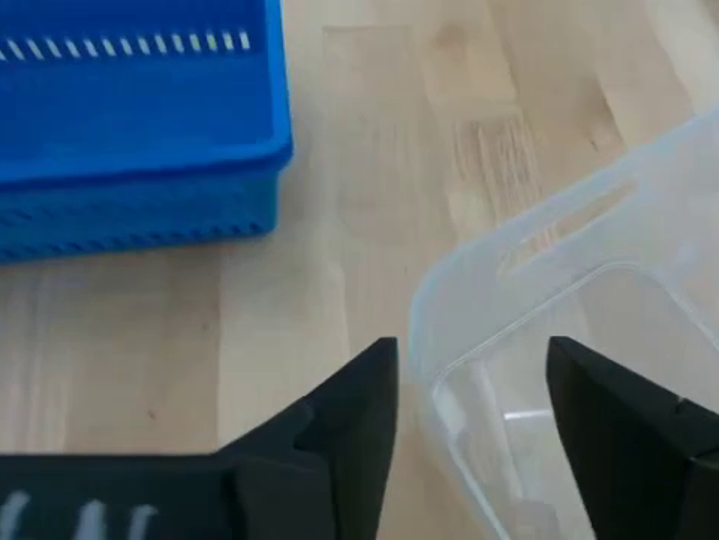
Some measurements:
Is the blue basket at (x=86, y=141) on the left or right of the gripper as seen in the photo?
That's left.
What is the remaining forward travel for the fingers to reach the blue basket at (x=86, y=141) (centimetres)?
Looks like 10.5cm.
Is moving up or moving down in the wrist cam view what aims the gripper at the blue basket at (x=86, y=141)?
Shift up, then it points at the blue basket at (x=86, y=141).
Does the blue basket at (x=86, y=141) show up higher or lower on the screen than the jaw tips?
The blue basket at (x=86, y=141) is higher in the photo.
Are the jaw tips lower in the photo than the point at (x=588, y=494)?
No.
